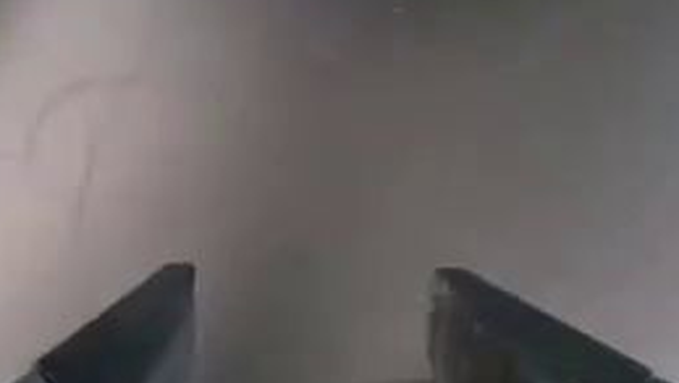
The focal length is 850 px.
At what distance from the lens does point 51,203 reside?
0.617 ft

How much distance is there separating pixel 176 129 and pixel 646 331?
0.113m

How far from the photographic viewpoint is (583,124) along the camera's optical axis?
6.97 inches

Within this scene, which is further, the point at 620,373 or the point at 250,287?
the point at 250,287

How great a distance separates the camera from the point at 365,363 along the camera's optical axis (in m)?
0.206

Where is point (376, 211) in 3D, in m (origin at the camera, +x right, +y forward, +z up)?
(0.007, 0.187, -0.004)

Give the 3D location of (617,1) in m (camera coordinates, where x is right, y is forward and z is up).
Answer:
(0.051, 0.166, 0.036)

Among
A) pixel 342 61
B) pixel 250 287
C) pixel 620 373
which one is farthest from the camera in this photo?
pixel 250 287

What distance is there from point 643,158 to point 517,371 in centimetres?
11.3

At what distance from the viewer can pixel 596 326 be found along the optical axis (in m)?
0.199

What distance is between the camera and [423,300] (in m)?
0.197

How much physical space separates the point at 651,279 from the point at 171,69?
11.2cm

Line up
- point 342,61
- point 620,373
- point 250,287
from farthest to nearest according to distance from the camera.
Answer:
point 250,287, point 342,61, point 620,373

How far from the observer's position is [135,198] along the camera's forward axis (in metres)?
0.187

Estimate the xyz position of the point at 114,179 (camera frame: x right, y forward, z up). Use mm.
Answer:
(-51, 185, 3)

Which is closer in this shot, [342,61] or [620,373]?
[620,373]

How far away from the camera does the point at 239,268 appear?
0.194 meters

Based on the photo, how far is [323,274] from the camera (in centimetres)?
19.5

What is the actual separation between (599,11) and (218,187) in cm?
8.4

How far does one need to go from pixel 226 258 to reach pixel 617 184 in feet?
0.279

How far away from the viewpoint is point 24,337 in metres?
0.206

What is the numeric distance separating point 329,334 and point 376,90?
0.202ft
